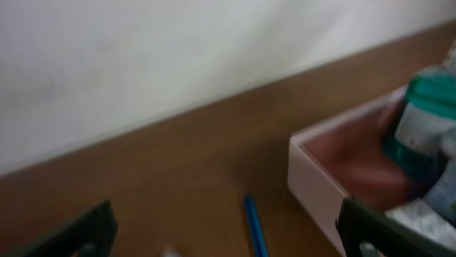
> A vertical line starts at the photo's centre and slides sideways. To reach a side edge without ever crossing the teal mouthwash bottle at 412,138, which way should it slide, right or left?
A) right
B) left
B)
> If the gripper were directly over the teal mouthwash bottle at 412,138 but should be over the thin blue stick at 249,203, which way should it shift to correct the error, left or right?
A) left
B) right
A)
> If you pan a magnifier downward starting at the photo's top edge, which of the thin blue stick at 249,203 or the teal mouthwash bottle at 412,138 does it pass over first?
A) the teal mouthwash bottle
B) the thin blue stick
A)
